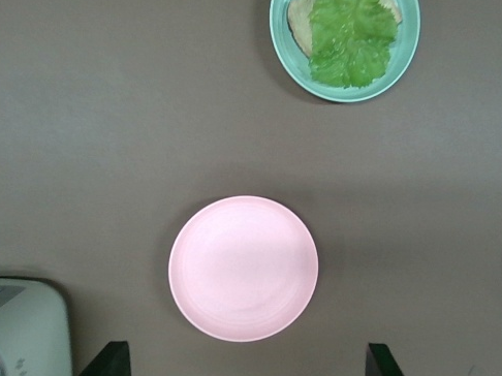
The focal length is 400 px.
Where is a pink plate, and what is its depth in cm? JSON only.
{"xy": [243, 263], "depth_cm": 55.4}
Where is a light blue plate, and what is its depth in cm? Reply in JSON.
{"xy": [404, 52], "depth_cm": 53.4}
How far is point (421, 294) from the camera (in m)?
0.61
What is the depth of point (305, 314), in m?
0.59
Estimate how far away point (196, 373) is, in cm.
57.3
